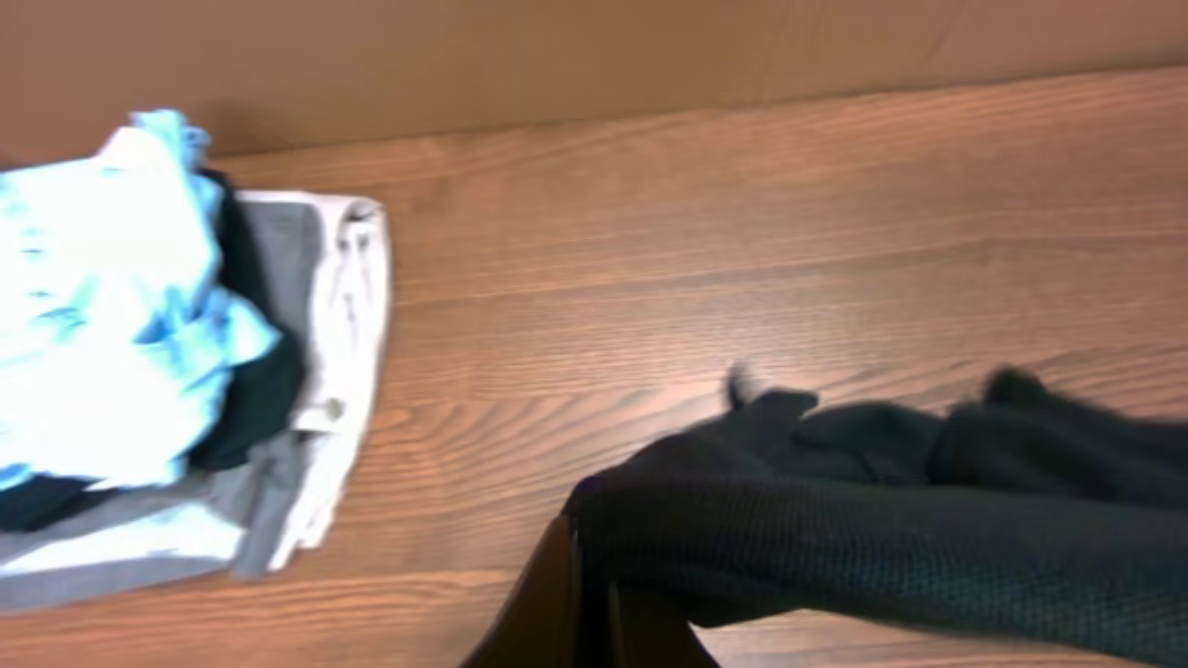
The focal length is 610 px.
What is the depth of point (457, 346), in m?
0.490
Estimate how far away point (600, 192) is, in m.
0.529
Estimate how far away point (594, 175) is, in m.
0.535
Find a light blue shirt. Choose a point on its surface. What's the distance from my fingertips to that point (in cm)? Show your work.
Where the fingertips would meet: pixel (590, 549), depth ≈ 9.5 cm
Light blue shirt: pixel (130, 334), depth ≈ 33.4 cm
Ahead = object depth − fingertip depth = 33.4 − 9.5 = 23.9 cm
Right of the fingertips ≈ -26.0 cm
Down from the fingertips ≈ -3.4 cm
Distance = √(ahead² + right² + down²) = √(23.9² + (-26.0)² + (-3.4)²) = 35.5 cm
